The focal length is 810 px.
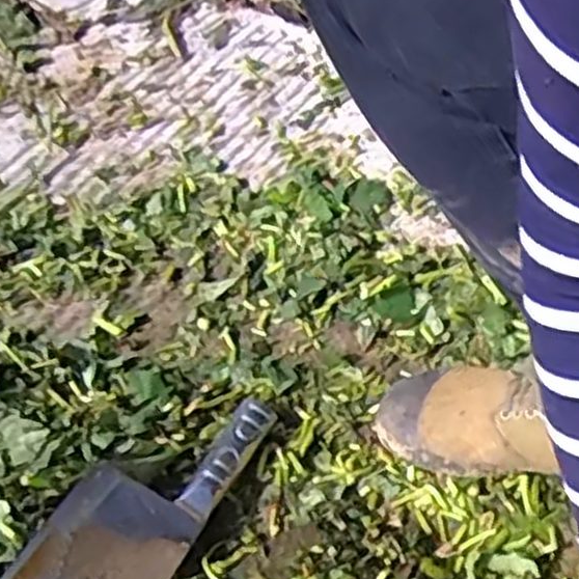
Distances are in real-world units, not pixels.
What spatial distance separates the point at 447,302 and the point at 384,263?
8.0 centimetres

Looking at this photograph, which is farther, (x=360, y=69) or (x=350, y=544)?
(x=350, y=544)

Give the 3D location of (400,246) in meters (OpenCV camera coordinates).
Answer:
(0.110, -0.042, 0.803)

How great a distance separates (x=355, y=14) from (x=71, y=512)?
389 mm

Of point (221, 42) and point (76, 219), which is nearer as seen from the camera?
point (76, 219)

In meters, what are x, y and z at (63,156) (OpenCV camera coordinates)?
(-0.245, -0.143, 0.962)

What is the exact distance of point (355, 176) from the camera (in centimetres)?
88.3

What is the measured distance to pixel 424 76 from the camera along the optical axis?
0.405 metres

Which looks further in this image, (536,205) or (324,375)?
(324,375)

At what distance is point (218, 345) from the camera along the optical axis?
0.750m

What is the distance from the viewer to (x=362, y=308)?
742mm

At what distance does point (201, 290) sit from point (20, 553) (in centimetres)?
31.0

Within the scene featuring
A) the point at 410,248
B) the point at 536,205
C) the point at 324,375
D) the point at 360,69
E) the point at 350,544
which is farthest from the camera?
the point at 410,248

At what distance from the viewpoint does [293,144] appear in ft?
3.101

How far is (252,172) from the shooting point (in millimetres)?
909

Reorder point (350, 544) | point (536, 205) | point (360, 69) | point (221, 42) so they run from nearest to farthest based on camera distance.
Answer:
point (536, 205) → point (360, 69) → point (350, 544) → point (221, 42)

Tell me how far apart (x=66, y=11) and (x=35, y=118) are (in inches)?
9.02

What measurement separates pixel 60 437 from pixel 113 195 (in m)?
0.334

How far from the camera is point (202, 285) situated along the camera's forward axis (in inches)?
31.44

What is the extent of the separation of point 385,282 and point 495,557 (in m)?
0.279

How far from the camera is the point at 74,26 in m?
1.144

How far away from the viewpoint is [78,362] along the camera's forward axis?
73.3 cm

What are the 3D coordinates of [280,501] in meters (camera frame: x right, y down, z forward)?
(-0.007, 0.168, 0.633)
